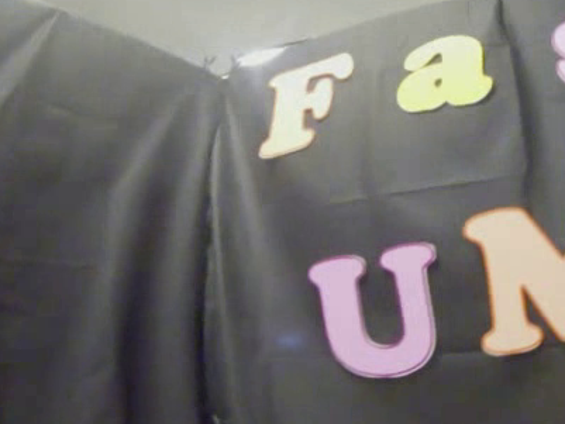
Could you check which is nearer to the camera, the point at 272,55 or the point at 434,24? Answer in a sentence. The point at 434,24 is nearer the lens.
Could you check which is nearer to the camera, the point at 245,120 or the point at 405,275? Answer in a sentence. The point at 405,275 is nearer the lens.
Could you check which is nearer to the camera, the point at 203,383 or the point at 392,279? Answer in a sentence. The point at 392,279 is nearer the lens.
